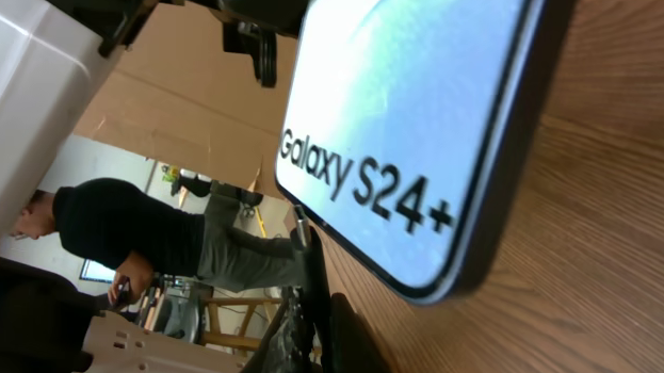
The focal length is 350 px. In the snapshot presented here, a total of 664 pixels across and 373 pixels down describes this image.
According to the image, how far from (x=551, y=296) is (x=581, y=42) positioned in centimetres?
26.4

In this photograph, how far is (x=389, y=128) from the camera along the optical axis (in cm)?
5.7

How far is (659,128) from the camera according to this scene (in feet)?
0.943

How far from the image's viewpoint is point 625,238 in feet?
0.935

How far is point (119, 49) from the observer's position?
18.1 centimetres

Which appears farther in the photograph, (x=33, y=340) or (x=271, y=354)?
(x=33, y=340)

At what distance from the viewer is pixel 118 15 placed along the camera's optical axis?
16.2cm

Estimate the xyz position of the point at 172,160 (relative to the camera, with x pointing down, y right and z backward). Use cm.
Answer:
(-5.5, -33.5, -71.6)

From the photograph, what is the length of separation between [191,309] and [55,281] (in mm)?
1746

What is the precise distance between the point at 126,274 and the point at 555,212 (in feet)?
4.467

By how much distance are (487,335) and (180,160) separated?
2.092 ft

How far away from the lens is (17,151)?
0.170 m

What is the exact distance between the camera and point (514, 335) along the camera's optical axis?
336 mm

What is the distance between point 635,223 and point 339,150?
32.6 centimetres

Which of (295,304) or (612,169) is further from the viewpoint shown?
(612,169)

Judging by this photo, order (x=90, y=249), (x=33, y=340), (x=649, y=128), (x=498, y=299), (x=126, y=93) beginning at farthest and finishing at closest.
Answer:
(x=90, y=249) → (x=126, y=93) → (x=498, y=299) → (x=649, y=128) → (x=33, y=340)

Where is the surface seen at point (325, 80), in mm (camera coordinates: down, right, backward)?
(-25, -2, -80)

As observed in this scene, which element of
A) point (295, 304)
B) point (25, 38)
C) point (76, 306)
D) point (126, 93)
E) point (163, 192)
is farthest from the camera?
point (163, 192)

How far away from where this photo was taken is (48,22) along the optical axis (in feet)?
0.501

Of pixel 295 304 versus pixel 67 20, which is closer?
pixel 295 304

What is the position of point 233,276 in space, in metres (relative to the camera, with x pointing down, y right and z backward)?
(0.396, -0.432, -1.518)

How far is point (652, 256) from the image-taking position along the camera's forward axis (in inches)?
10.55

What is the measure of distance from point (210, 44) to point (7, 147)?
579 mm
